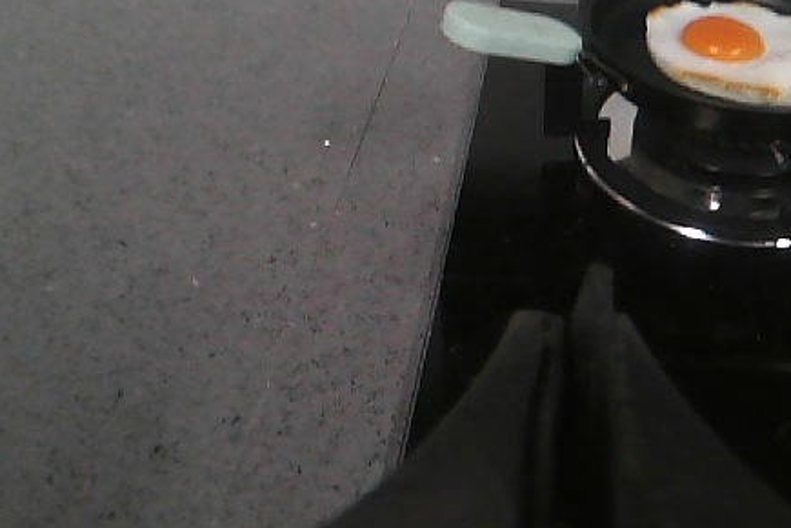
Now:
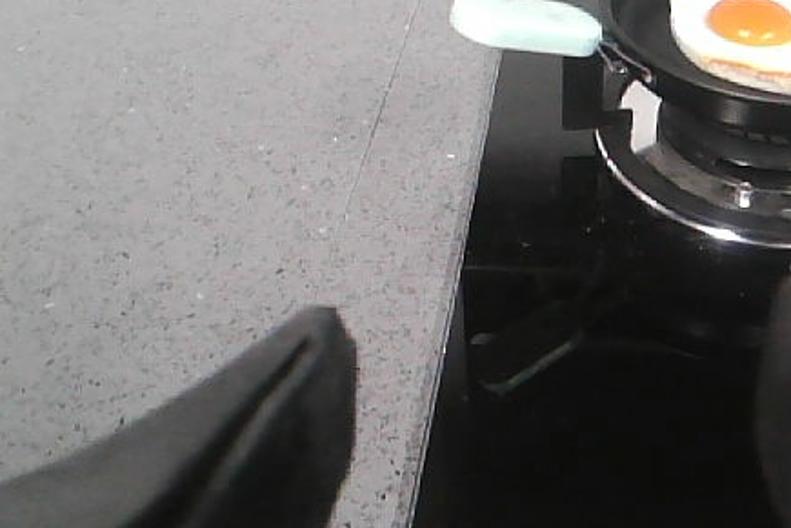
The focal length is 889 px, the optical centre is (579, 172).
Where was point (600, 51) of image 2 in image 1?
[581, 63]
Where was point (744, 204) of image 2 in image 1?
[714, 207]
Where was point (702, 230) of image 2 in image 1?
[674, 229]
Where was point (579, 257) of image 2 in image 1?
[557, 253]
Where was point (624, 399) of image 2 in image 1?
hidden
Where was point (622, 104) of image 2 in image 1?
[601, 114]
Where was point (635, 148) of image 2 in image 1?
[612, 155]
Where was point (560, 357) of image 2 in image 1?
hidden
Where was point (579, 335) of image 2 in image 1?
hidden
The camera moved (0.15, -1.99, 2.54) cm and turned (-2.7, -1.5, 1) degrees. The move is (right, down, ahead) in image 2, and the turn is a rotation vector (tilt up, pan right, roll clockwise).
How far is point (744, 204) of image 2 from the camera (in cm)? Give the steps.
Match in image 1: (714, 207)
Lens distortion: small
With the camera's turn undone = (714, 207) rotated by (2.7, 1.5, -1) degrees = (738, 163)
Parallax in y = 163 - 204 = -41 px
Pixels from centre = 163 - 172 = -9 px
Depth = (focal length · move down - pixels from centre · move ahead) / parallax = (889 · (-1.99) - (-9) · 2.54) / (-41) = (-1769.11 - (-22.86)) / (-41) = -1746.25 / (-41) = 42.6 cm
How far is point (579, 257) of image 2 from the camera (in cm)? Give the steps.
Match in image 1: (557, 253)
Lens distortion: small
With the camera's turn undone = (557, 253) rotated by (2.7, 1.5, -1) degrees = (581, 211)
Parallax in y = 211 - 257 = -46 px
Pixels from centre = 211 - 172 = 39 px
Depth = (focal length · move down - pixels from centre · move ahead) / parallax = (889 · (-1.99) - 39 · 2.54) / (-46) = (-1769.11 - 99.06) / (-46) = -1868.17 / (-46) = 40.6 cm
